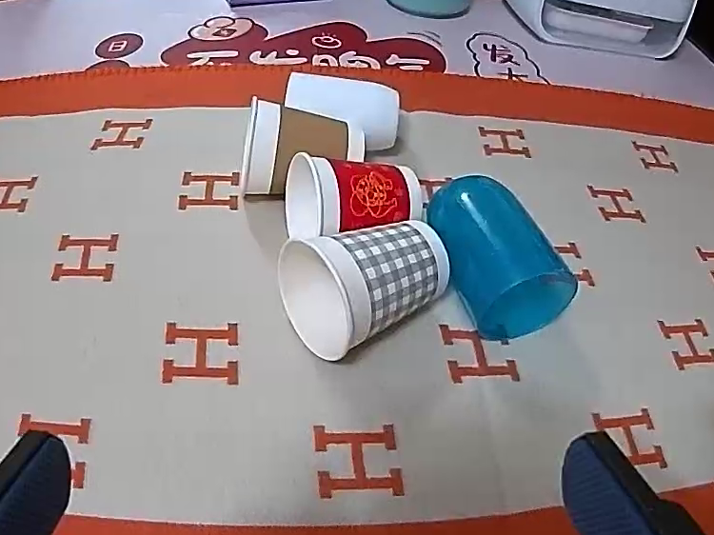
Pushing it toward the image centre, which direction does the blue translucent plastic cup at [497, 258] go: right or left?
left
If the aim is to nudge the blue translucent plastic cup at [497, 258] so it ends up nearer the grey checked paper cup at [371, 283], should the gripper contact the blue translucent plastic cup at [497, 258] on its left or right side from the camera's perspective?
right
